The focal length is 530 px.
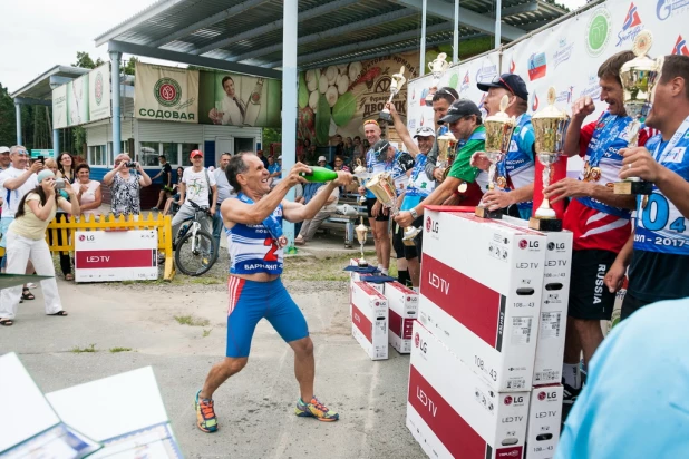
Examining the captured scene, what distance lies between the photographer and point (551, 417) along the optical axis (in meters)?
2.40

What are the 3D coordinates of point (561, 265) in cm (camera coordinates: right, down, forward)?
(93, 15, 227)

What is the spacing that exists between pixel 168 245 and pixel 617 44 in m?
6.31

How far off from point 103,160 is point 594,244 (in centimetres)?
2507

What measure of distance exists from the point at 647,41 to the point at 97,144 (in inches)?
1014

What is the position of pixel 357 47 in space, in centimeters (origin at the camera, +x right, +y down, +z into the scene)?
(40, -568, 1658)

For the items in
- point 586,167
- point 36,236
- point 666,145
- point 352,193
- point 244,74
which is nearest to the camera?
point 666,145

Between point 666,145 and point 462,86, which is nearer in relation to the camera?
point 666,145

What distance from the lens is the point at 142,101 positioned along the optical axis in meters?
15.8

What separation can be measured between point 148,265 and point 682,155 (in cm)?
694

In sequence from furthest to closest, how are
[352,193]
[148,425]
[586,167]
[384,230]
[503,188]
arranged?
[352,193] → [384,230] → [503,188] → [586,167] → [148,425]

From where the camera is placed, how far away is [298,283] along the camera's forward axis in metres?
7.48

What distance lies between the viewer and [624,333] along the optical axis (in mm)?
642

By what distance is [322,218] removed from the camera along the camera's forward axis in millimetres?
10859

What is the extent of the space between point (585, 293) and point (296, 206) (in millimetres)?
1914

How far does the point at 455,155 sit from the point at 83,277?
5.74 metres

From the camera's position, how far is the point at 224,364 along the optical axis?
3363mm

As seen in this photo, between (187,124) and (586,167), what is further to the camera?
(187,124)

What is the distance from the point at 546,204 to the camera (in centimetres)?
235

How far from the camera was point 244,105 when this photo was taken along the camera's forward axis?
18.1 meters

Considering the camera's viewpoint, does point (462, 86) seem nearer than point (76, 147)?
Yes

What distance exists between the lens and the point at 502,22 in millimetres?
13039

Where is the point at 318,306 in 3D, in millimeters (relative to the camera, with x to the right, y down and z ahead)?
(-313, 926, 6363)
